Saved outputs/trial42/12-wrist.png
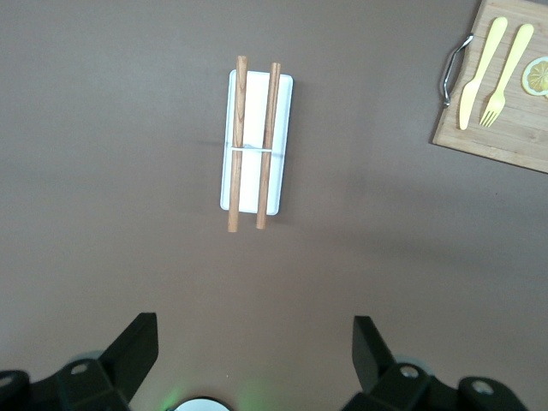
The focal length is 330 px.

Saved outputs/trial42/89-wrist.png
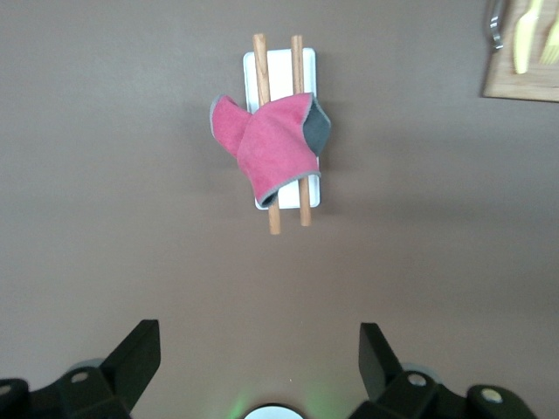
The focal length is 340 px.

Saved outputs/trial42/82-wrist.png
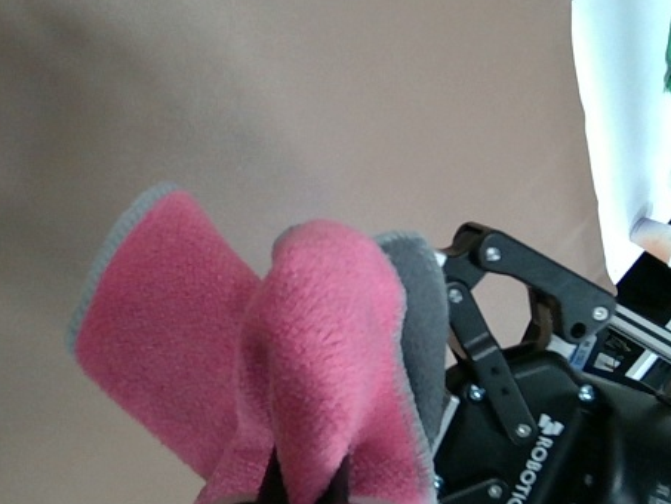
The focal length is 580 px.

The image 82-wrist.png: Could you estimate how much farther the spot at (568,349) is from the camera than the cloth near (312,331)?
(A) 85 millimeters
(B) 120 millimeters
A
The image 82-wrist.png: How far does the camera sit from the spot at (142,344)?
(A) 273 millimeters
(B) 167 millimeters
B
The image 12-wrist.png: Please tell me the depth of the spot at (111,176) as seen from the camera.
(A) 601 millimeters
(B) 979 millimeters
A
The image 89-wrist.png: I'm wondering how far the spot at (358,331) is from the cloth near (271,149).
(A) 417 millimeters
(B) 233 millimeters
A
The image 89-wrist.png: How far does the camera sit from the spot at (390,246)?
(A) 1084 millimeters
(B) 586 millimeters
B
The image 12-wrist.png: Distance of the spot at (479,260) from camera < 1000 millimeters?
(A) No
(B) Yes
B
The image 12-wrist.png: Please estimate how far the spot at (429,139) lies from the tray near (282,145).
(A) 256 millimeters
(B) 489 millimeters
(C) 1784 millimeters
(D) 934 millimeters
A
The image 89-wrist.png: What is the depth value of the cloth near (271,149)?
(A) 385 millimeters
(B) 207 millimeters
A
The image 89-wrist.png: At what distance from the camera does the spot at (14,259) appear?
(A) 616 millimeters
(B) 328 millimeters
A
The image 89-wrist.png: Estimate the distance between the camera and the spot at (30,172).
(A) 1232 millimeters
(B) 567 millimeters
B
